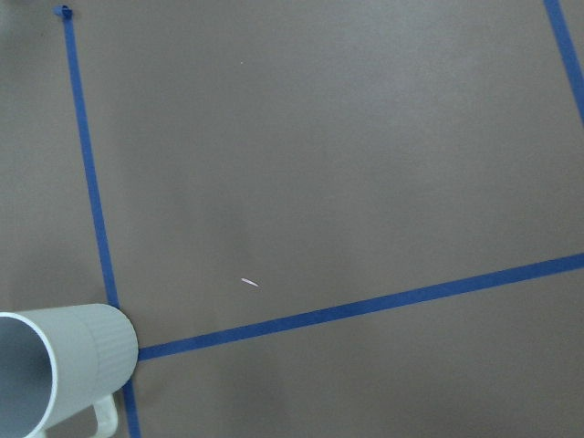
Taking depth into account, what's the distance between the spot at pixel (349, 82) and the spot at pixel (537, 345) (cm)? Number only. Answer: 23.8
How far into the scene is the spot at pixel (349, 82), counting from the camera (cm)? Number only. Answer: 33.7
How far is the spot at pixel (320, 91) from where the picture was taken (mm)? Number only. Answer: 341
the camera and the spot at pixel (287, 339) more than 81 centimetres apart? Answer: No.
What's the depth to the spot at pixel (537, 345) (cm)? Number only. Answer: 29.4
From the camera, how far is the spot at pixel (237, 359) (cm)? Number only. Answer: 33.4
